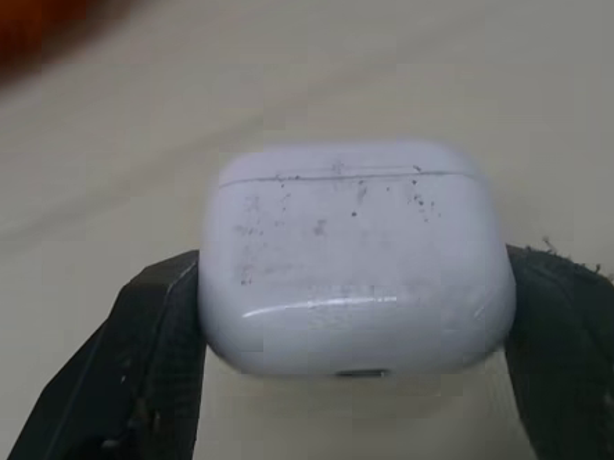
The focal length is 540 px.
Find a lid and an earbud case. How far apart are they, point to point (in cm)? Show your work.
Lid: at (351, 161), depth ≈ 9.7 cm
Earbud case: at (356, 248), depth ≈ 8.5 cm
Gap across the image ≈ 1.5 cm
Depth gap = 9.7 - 8.5 = 1.2 cm
Total distance = √(gap across the image² + depth gap²) = √(1.5² + 1.2²) = 1.9 cm
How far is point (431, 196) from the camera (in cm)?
9.1
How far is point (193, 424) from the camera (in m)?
0.080
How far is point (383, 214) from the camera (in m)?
0.089
